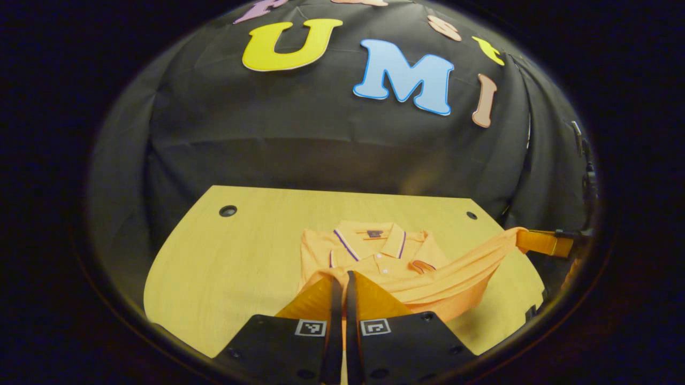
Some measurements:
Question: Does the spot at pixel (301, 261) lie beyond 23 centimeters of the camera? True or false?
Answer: True

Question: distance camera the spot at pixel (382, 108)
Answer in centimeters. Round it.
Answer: Roughly 50 centimeters.

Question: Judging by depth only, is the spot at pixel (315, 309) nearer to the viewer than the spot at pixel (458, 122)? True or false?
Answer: True

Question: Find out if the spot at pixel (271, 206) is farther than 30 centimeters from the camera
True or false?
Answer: True

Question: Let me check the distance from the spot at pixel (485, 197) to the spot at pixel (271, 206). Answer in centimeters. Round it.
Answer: Looks like 102 centimeters.

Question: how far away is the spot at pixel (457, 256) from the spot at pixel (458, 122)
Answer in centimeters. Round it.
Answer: It's about 56 centimeters.

